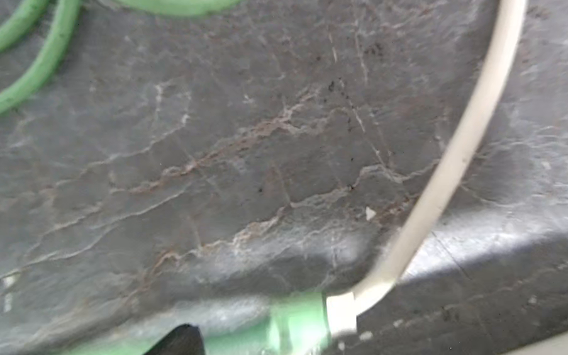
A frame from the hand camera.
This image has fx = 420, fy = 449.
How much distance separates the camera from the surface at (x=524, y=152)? ~109 millimeters
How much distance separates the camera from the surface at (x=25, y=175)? ~122 millimeters
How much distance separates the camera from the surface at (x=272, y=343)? ~130 millimeters
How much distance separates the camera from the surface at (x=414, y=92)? ~108 millimeters
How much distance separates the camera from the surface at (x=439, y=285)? ~122 millimeters
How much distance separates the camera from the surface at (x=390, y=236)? ~119 millimeters
